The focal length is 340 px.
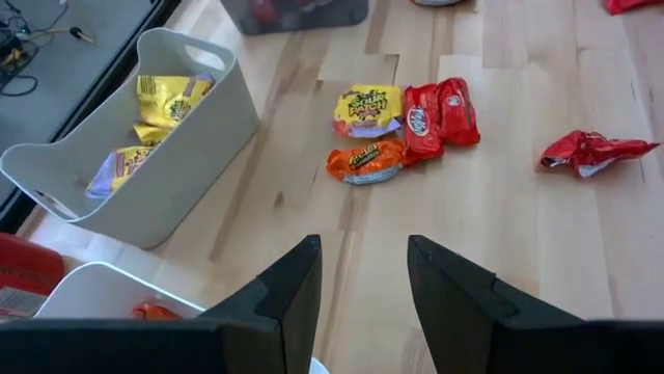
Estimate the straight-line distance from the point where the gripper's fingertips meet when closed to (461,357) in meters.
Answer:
0.04

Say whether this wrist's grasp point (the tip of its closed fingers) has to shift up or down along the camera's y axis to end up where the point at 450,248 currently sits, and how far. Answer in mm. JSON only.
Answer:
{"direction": "down", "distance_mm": 26}

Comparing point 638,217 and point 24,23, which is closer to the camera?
point 638,217

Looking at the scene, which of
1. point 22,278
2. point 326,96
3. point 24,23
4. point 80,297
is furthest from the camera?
point 24,23

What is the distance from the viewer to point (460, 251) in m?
0.26

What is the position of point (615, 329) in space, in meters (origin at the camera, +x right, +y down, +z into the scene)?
(0.030, 0.015, 0.036)

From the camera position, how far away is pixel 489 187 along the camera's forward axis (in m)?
0.28

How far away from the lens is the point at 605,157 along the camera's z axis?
0.844 ft

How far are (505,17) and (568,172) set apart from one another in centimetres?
21.0

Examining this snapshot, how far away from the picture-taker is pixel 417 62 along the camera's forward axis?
36.6 centimetres

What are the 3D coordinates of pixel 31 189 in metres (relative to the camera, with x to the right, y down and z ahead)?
(-0.248, -0.001, 0.272)

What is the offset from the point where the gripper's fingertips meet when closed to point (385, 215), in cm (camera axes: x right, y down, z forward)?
(3.3, 0.2, 17.5)

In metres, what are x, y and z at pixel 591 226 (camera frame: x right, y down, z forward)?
(0.193, 0.027, 0.249)

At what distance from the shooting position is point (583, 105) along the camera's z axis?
30.3 centimetres

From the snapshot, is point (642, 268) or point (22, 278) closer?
point (642, 268)

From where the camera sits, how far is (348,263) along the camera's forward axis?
269mm

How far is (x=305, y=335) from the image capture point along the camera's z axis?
0.08 metres

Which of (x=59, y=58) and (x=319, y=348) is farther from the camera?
(x=59, y=58)

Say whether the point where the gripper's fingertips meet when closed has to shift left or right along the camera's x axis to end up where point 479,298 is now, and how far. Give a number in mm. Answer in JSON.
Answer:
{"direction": "right", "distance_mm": 18}

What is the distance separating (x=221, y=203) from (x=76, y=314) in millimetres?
137

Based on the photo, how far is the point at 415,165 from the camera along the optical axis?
0.30 meters

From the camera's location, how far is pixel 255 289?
2.71 inches

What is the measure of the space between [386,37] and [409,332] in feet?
1.06

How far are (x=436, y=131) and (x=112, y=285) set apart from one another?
28.3cm

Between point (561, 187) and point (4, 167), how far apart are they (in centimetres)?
45.3

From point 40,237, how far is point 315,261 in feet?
1.28

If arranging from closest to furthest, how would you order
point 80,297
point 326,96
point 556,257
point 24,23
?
point 80,297
point 556,257
point 326,96
point 24,23
